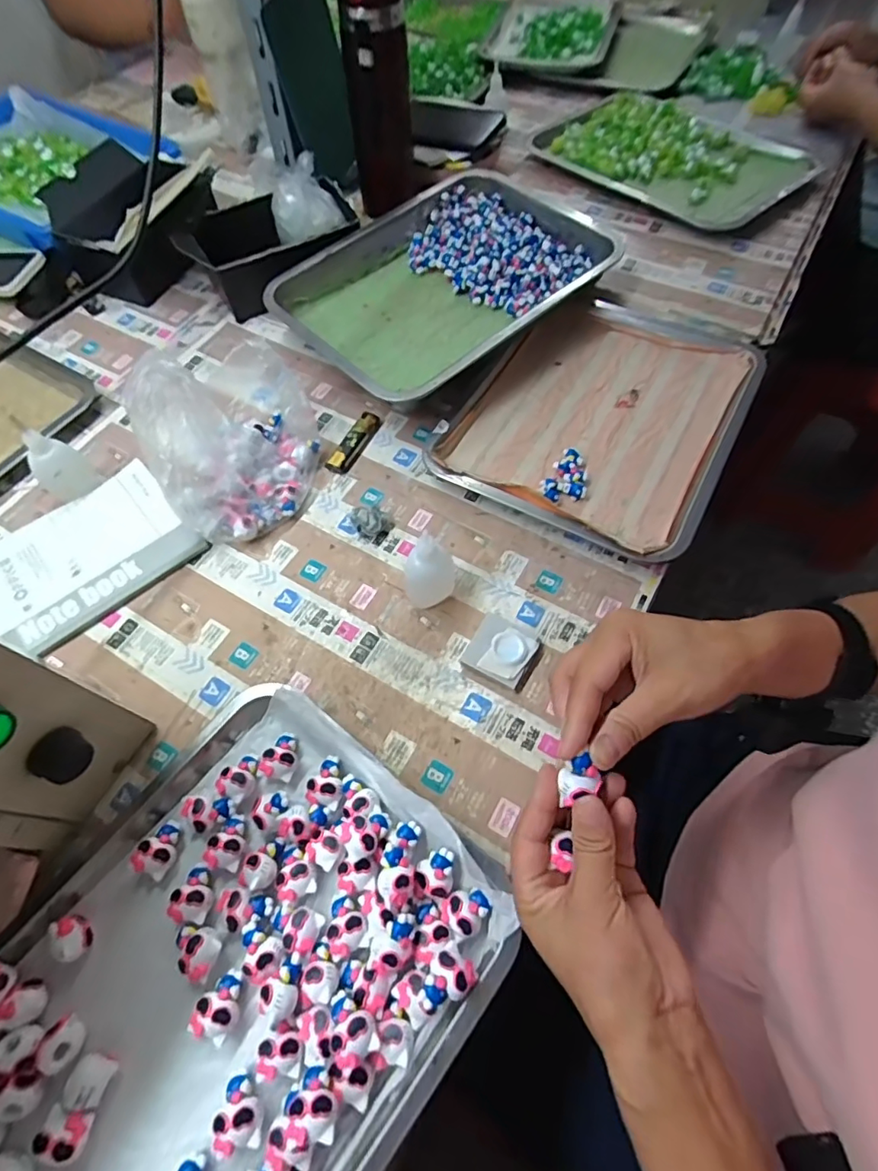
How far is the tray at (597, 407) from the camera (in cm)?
56.0
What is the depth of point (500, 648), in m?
0.434
